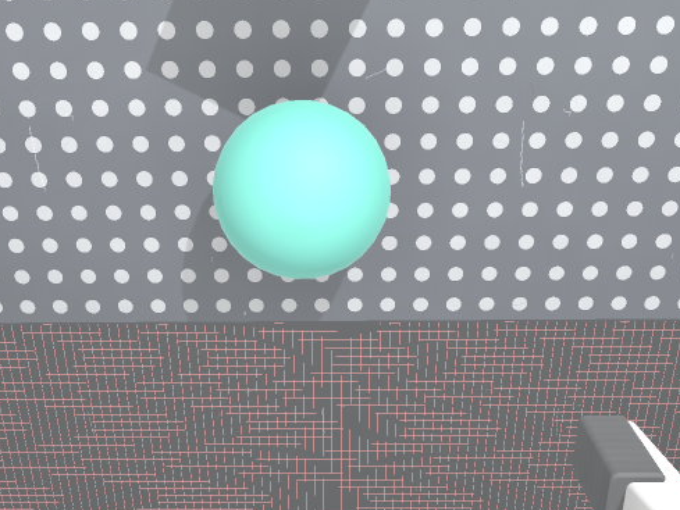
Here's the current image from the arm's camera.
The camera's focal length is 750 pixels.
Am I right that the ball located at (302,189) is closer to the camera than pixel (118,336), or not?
Yes.
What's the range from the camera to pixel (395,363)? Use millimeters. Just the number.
1118
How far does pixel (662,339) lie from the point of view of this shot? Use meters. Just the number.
1.111
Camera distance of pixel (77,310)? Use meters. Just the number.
0.285
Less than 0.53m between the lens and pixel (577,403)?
No.
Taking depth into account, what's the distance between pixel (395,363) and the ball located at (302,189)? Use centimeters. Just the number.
92.9
